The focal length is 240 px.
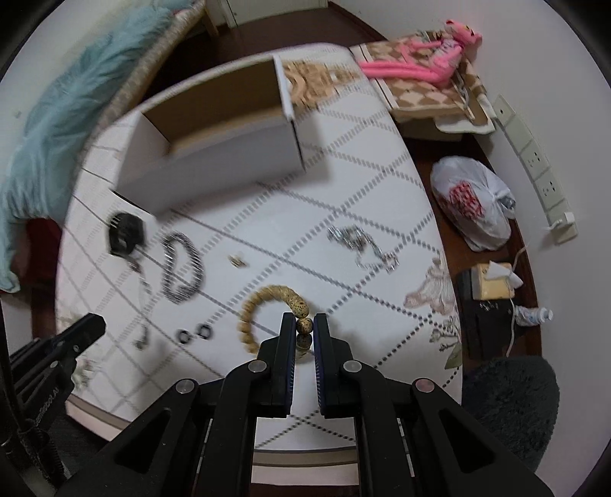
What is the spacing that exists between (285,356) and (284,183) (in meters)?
0.166

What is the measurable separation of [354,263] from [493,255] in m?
0.660

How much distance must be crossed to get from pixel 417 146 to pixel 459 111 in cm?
23.2

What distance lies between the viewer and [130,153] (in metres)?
0.182

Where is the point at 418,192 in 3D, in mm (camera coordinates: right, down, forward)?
(105, -62, 191)

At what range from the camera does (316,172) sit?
0.210m

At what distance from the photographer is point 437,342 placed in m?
0.158

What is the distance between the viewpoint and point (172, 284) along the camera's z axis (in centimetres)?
20.4

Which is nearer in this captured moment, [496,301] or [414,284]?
[414,284]

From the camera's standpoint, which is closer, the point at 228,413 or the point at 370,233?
the point at 228,413

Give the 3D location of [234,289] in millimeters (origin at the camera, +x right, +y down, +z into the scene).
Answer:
(-58, 24, 194)

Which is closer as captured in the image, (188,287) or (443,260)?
(443,260)

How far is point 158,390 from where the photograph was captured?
0.592ft

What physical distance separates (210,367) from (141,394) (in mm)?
111

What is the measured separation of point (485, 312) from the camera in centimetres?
49.9

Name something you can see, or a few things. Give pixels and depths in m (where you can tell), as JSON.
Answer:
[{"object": "tissue box", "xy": [493, 283], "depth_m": 0.469}, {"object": "tan wooden bead bracelet", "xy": [267, 301]}, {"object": "pink plush toy", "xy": [427, 57]}, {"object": "white plastic bag", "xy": [473, 206], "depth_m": 0.443}, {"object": "wall power strip", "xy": [539, 164]}]

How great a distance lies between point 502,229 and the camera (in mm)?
467

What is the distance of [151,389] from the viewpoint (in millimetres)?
181
